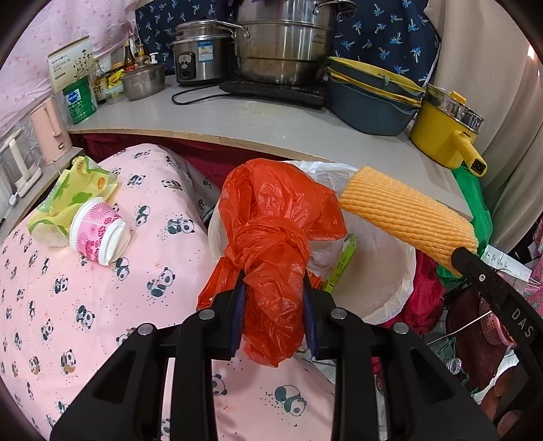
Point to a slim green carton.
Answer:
[343,265]

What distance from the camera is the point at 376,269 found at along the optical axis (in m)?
0.28

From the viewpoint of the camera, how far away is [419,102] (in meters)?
0.32

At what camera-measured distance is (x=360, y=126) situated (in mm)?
385

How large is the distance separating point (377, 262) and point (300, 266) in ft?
0.75

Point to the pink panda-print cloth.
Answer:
[85,305]

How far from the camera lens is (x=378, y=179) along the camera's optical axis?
0.560 feet

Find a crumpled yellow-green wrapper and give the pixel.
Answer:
(68,196)

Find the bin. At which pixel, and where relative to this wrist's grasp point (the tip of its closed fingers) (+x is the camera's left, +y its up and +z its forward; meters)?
[390,299], offset (-0.121, -0.046, 0.048)

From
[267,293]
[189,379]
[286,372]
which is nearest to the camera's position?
[189,379]

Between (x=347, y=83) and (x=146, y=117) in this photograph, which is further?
(x=146, y=117)

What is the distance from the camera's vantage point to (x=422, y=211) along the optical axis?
0.467 ft

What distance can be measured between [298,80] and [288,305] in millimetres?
527

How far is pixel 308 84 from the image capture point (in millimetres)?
458

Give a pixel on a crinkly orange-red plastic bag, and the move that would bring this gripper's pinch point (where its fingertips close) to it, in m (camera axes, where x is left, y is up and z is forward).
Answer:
[271, 237], offset (0.000, 0.025, -0.013)

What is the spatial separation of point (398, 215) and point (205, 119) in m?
0.40

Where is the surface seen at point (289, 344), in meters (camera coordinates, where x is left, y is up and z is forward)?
(-0.009, -0.063, 0.092)

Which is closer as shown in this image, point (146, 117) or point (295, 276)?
point (295, 276)

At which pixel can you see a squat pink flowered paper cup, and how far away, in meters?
(98, 231), 0.185 meters

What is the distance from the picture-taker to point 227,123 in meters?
0.37

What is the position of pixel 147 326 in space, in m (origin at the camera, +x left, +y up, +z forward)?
(0.049, -0.042, 0.064)

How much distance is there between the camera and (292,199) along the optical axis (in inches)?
5.79

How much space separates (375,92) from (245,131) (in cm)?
25.5
